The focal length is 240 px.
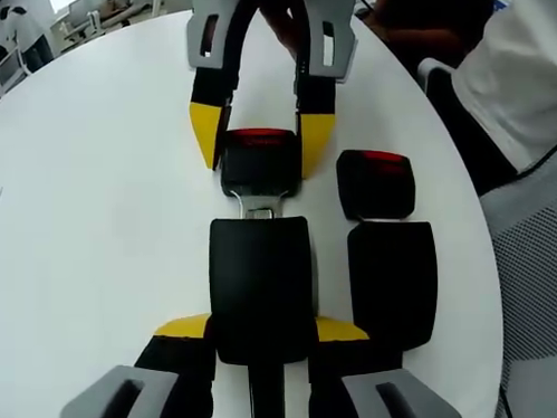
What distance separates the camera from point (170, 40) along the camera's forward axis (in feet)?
0.907

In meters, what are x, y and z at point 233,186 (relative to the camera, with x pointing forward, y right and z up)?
(0.145, -0.028, 0.014)

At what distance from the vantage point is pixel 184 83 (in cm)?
21.6

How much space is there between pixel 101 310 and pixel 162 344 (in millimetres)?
92

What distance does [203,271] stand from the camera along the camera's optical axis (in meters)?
0.137

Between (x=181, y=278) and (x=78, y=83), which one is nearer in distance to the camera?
(x=181, y=278)

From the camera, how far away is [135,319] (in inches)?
4.68

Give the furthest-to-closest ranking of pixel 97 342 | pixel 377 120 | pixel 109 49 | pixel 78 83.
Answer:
pixel 109 49
pixel 78 83
pixel 377 120
pixel 97 342

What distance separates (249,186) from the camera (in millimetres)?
145

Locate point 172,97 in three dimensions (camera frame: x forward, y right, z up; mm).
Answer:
(205, -106, 114)

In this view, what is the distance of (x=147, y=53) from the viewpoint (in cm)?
26.0

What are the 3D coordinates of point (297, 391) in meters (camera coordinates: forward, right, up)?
(0.108, 0.014, -0.107)

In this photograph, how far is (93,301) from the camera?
0.119 m

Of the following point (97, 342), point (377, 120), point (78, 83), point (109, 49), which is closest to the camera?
point (97, 342)

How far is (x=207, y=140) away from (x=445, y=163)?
0.217m

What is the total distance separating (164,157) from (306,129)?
0.374 ft

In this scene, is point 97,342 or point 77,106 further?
point 77,106

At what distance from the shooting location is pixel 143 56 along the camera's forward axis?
0.254 meters

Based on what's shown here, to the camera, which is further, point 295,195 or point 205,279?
point 295,195

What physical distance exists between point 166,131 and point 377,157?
0.171 metres

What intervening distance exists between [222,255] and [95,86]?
0.321 m

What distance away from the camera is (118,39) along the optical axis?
311 millimetres

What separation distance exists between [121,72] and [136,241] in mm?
265
